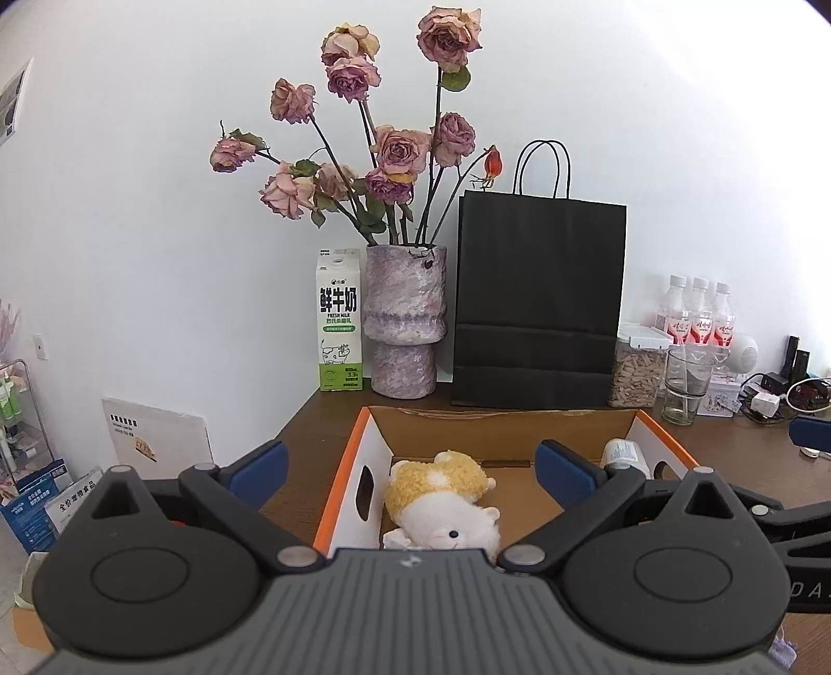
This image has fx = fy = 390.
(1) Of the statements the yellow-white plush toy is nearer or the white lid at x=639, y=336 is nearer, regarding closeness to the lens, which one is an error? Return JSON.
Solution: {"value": "the white lid is nearer"}
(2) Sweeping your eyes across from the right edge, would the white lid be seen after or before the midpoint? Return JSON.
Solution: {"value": "before"}
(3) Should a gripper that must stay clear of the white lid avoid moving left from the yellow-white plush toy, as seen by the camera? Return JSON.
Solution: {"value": "no"}
